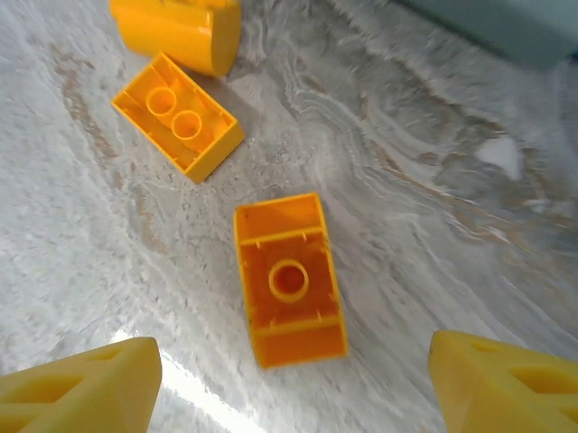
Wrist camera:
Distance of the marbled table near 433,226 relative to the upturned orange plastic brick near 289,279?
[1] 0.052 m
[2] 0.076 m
[2]
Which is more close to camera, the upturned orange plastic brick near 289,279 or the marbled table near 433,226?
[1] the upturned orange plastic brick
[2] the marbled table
[1]
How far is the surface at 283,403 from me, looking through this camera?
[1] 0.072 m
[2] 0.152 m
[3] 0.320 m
[2]
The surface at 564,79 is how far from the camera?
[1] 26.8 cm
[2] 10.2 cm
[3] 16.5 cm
[3]
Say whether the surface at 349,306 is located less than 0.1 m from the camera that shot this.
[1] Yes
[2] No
[2]
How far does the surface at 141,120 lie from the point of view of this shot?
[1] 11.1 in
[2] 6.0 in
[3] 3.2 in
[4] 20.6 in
[2]
